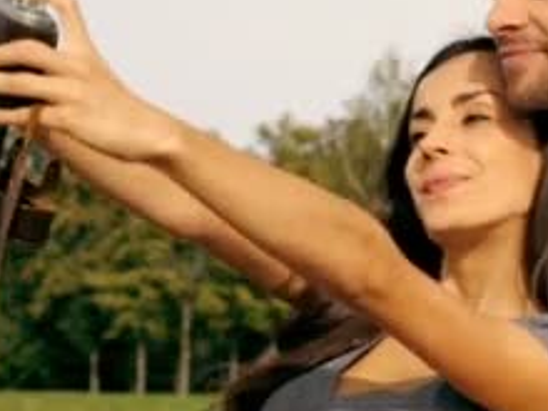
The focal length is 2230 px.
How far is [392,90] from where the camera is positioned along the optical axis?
163ft

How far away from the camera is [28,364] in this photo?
6035 cm

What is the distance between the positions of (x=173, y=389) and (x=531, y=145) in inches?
2321

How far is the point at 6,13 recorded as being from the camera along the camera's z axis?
10.5ft

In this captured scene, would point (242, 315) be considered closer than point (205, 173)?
No

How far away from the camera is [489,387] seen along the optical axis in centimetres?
351

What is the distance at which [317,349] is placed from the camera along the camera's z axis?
13.5 ft

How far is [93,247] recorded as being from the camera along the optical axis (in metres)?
58.4

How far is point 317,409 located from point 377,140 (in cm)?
4452

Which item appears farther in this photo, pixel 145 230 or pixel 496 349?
pixel 145 230

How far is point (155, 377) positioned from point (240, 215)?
195ft

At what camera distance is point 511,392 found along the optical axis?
353 centimetres

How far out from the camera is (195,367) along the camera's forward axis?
6191cm

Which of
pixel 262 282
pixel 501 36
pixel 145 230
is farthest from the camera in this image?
pixel 145 230

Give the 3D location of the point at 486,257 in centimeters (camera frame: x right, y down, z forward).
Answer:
(39, 10, 402)

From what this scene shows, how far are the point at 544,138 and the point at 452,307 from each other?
62 cm

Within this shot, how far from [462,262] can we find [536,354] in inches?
20.2

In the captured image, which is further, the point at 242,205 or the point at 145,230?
the point at 145,230

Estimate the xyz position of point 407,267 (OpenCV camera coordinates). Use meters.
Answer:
(0.20, 0.09, 3.37)

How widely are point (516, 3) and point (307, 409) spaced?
82 cm

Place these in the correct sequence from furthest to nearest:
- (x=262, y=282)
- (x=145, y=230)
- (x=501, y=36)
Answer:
1. (x=145, y=230)
2. (x=262, y=282)
3. (x=501, y=36)

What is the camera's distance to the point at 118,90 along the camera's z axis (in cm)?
307

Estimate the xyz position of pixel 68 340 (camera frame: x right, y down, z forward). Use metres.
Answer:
(-5.48, 3.59, 60.10)
